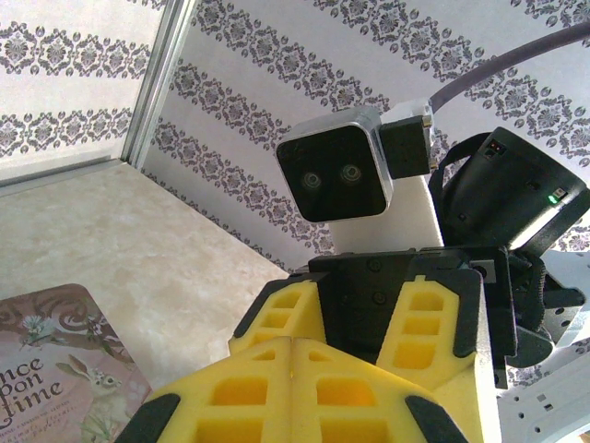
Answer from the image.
What's the camera's distance to pixel (580, 318)? Round it. -> The z-distance from the camera to pixel (580, 318) is 25cm.
Am I right that pixel (243, 271) is closer to the camera than pixel (300, 178), or not? -> No.
Now find how far pixel (352, 195) is from pixel (171, 45). Round it. -> The direct distance between pixel (171, 45) and pixel (352, 195) works out to 70cm.
